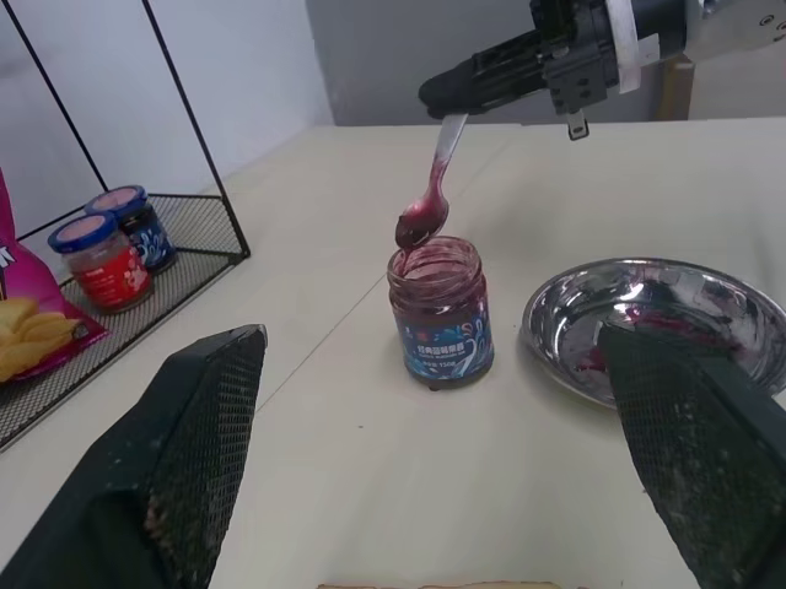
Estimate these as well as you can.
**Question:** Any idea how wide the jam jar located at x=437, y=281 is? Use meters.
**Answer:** 0.051

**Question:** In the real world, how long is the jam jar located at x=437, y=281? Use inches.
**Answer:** 3.3

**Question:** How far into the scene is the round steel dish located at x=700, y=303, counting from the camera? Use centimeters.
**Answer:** 28.3

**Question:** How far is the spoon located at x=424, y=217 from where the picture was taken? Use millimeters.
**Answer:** 287

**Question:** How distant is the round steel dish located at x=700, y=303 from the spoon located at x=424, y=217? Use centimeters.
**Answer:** 17.1

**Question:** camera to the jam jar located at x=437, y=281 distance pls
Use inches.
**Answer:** 10.3

